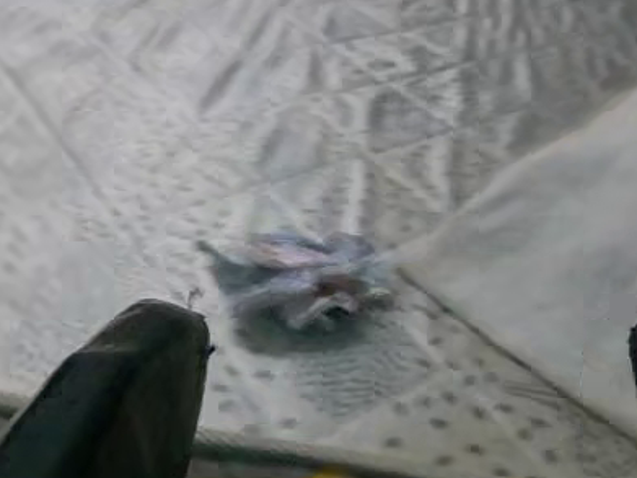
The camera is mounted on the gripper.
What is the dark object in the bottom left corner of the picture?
A gripper finger

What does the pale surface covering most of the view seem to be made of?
It seems to be made of quilted fabric.

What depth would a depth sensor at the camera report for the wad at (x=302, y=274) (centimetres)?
36.7 centimeters

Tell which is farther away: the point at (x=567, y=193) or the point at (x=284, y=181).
The point at (x=284, y=181)

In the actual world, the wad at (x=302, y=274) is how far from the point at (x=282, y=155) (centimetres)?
16.5 centimeters

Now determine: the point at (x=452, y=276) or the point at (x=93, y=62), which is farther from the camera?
The point at (x=93, y=62)

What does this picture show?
A blurry close-up shows a small crumpled bluish-grey and pinkish item on a pale, patterned, quilted-looking surface, with a dark gripper finger at the lower left and a plain white sheet-like area at the right.

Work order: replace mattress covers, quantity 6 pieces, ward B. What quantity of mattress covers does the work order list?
The work order lists 6 pieces.

